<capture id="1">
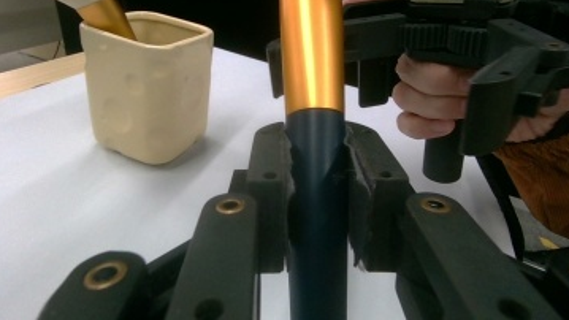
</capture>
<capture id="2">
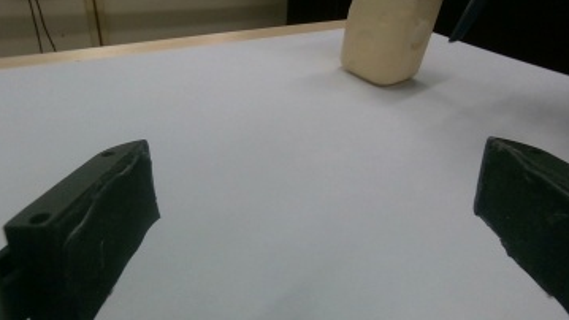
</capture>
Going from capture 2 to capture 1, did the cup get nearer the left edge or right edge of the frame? left edge
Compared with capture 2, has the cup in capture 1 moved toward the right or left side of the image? left
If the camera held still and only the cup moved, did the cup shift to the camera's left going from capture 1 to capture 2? no
